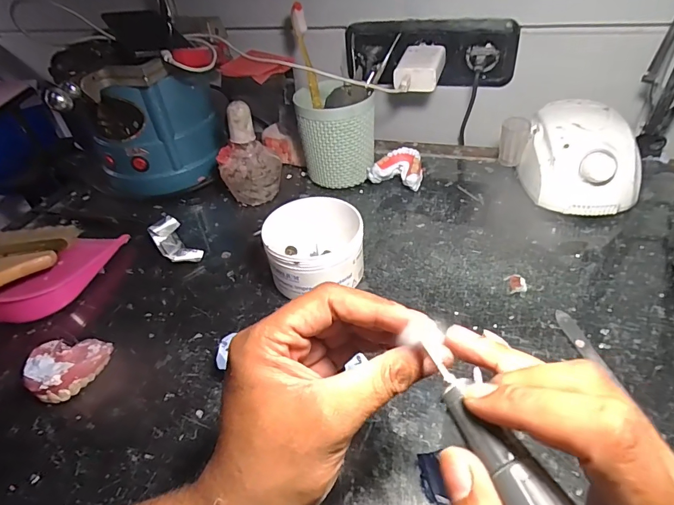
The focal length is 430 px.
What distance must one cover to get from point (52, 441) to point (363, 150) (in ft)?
1.350

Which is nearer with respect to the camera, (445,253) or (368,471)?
(368,471)

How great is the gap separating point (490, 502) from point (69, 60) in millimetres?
518

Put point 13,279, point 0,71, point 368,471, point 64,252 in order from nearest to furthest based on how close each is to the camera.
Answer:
1. point 368,471
2. point 13,279
3. point 64,252
4. point 0,71

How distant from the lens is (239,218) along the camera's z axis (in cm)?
52.2

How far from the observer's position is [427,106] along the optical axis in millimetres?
605

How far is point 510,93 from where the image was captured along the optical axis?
0.562 meters

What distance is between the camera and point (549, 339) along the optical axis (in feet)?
1.141

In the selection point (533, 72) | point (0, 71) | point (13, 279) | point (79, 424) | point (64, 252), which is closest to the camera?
point (79, 424)

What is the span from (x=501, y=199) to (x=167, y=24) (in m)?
0.485

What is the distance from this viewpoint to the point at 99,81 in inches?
18.26

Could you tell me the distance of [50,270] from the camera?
45.7cm

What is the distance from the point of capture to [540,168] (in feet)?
1.517

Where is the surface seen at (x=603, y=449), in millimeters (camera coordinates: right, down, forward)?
(75, 56, 121)

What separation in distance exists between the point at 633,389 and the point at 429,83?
0.380 meters

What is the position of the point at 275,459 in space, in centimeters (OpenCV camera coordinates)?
(-2.6, 8.9, 18.3)

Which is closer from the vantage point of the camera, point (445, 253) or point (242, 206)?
point (445, 253)

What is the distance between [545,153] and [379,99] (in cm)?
25.7

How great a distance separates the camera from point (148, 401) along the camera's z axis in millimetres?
332

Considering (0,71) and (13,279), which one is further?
(0,71)

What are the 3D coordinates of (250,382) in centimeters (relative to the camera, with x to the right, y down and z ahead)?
(-3.9, 5.9, 19.4)

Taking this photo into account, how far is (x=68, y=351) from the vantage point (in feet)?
1.167

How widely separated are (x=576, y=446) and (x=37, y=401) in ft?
1.244
